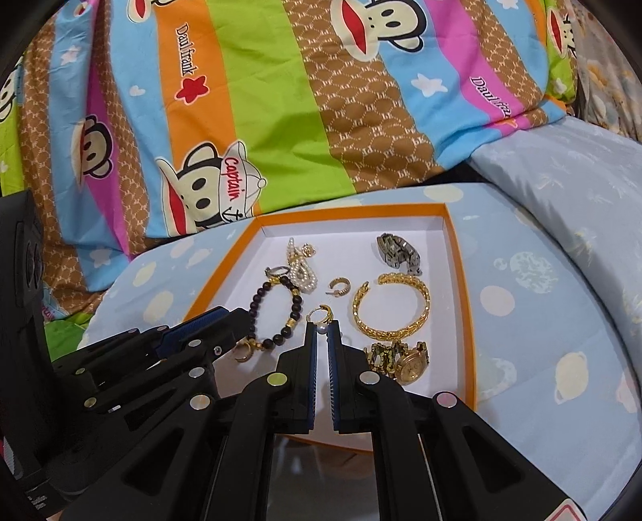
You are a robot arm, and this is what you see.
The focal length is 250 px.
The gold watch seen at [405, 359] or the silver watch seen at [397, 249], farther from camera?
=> The silver watch lies farther out.
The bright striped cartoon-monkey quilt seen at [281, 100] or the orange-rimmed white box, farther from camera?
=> The bright striped cartoon-monkey quilt lies farther out.
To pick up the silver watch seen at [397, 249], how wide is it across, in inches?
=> Close to 1.0 inches.
